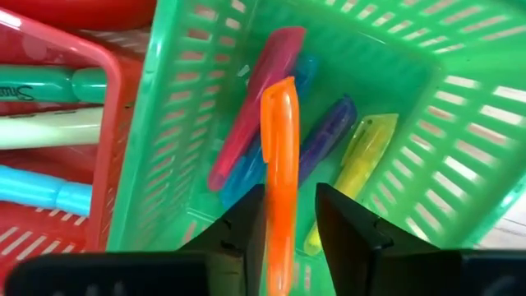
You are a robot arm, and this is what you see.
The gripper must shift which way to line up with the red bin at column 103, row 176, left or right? left
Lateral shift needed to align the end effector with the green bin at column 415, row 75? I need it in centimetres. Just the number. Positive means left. -5.4
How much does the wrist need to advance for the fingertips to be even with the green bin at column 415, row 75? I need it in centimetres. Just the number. 2.4
